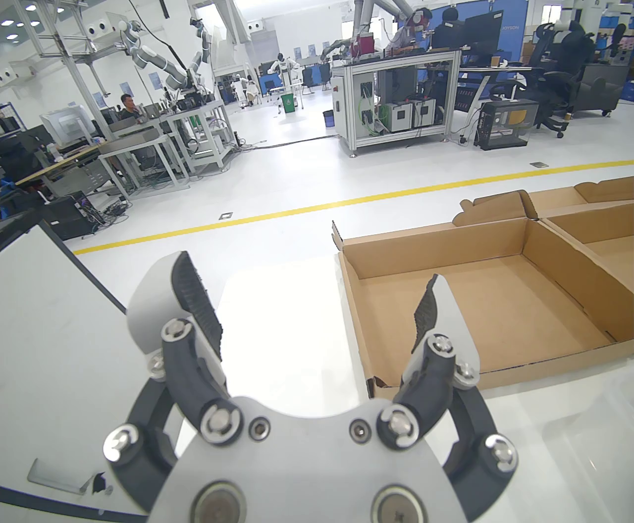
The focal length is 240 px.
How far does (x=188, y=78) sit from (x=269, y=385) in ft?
13.185

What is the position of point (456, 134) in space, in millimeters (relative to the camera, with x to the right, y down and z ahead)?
(1796, -1554, 2762)

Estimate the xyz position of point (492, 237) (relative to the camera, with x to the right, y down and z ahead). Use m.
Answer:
(0.307, -0.044, 0.384)

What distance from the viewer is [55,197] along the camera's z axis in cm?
249.1

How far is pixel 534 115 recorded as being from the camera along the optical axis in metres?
2.237

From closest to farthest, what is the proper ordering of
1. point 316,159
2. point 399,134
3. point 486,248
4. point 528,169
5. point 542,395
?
point 542,395
point 486,248
point 528,169
point 399,134
point 316,159

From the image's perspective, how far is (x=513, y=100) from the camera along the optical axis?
226.0cm

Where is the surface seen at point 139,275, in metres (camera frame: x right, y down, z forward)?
(-1.303, 0.088, 1.794)

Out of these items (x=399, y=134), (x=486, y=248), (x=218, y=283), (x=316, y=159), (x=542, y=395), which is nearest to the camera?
(x=542, y=395)

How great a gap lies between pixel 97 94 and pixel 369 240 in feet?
18.022

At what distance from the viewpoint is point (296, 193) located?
93.44 inches

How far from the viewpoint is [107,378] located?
1.538 feet

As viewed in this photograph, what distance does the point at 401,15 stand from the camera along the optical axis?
7.783ft

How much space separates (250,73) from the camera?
5986mm

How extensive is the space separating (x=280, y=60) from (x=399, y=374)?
24.483ft

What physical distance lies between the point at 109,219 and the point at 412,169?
3.470 meters

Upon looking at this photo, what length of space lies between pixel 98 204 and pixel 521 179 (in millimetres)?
4988

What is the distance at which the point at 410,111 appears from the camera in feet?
8.635

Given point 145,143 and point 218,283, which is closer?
point 218,283

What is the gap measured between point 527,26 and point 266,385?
19.110ft

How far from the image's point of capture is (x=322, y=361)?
32.4cm

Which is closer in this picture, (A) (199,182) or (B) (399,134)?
(B) (399,134)

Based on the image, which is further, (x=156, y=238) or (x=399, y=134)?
(x=399, y=134)
